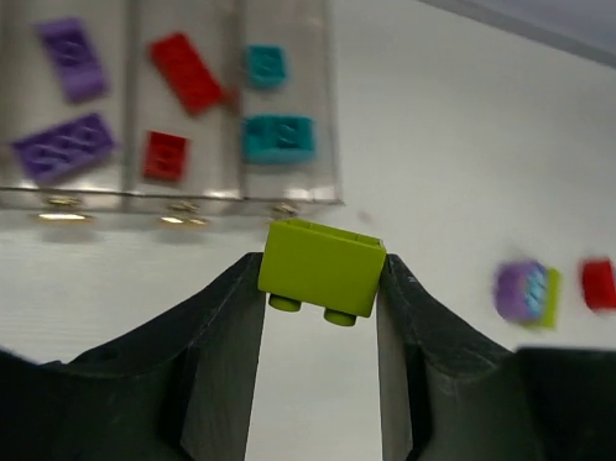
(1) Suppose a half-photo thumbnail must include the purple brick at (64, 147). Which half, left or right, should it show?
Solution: Left.
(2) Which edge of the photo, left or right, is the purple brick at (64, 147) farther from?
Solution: Right.
